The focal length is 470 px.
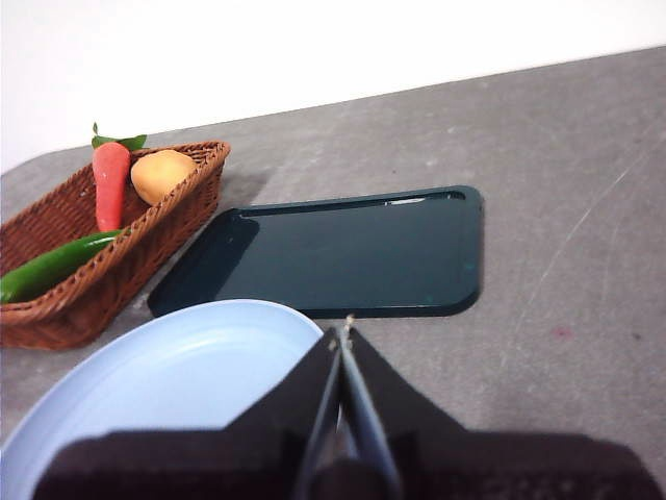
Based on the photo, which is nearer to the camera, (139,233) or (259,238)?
(139,233)

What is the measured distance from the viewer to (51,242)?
49.4 centimetres

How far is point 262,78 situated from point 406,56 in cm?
23.8

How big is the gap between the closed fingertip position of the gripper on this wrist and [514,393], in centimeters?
15.8

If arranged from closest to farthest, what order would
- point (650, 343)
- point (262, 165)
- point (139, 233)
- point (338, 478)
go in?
point (338, 478)
point (650, 343)
point (139, 233)
point (262, 165)

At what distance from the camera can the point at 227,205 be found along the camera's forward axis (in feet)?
1.748

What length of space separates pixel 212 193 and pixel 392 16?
0.388 meters

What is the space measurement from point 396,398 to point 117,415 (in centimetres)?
26.5

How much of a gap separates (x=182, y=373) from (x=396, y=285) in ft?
0.514

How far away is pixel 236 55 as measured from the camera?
0.763 meters

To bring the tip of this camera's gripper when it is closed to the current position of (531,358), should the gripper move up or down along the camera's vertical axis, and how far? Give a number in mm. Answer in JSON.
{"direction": "down", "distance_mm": 31}

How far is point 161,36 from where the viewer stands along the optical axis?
773 millimetres

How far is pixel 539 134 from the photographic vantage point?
0.488 metres

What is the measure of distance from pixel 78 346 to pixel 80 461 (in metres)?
0.366

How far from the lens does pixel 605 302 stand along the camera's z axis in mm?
281

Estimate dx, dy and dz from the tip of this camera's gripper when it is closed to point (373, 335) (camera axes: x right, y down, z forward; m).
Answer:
(0.020, 0.027, 0.182)

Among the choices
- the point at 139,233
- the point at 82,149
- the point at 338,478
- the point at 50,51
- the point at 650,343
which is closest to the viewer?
the point at 338,478

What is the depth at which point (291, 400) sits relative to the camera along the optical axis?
0.288ft

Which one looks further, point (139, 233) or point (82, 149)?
point (82, 149)

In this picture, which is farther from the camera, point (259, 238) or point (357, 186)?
point (357, 186)

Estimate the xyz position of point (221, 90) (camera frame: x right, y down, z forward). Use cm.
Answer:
(-20.5, -27.0, 80.3)

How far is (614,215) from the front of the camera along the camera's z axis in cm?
34.7

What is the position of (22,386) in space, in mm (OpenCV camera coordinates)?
(-238, 104, 351)

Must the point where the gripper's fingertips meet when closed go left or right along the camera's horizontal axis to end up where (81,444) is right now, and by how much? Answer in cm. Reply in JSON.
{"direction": "left", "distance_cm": 3.2}

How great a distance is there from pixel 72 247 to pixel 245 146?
1.054 ft

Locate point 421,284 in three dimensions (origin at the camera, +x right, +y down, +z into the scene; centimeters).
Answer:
(5.6, 2.5, 32.7)

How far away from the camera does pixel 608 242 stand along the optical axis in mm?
325
